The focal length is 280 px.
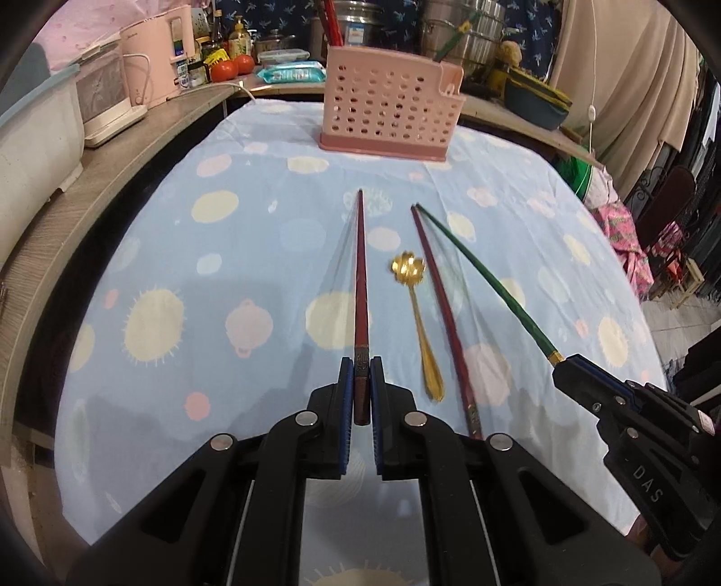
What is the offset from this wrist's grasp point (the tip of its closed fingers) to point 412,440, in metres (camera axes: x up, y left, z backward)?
(-0.007, -0.015, 0.061)

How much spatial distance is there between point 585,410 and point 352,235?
0.266 m

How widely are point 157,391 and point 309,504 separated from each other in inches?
4.88

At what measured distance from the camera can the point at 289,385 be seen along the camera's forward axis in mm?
163

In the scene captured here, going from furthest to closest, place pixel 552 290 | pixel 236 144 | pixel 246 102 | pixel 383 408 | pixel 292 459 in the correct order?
pixel 246 102 → pixel 236 144 → pixel 552 290 → pixel 383 408 → pixel 292 459

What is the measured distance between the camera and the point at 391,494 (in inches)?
5.14

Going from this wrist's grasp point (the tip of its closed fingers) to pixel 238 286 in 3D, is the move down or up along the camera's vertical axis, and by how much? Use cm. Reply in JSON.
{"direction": "up", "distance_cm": 3.9}

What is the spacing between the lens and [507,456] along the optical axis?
0.176 feet

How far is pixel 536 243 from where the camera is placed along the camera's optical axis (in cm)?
27.6

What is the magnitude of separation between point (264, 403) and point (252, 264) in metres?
0.112

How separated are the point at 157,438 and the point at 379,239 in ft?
0.779

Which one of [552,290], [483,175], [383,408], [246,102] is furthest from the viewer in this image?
[246,102]

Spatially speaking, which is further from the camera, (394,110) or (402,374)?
(394,110)

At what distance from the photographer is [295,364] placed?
0.562 feet

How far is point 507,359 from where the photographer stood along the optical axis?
190 millimetres

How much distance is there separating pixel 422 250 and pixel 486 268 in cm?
6.1

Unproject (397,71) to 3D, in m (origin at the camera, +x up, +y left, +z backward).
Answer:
(0.258, -0.043, -0.247)

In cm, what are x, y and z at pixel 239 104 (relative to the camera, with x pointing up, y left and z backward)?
(45.9, 29.7, -51.6)

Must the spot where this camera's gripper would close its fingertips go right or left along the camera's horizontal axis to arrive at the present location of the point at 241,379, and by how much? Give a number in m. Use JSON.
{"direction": "left", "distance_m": 0.077}

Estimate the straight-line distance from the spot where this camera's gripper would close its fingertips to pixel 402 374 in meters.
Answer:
0.056

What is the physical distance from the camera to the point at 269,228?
23.7cm

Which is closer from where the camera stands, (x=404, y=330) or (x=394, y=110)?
(x=404, y=330)

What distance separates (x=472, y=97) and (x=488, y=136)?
30.8 cm

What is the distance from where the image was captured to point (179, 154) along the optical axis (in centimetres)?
33.3

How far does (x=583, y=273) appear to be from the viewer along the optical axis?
0.262 meters

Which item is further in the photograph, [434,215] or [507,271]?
[434,215]

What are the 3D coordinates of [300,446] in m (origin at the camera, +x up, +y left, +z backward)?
(-0.041, 0.016, -0.064)
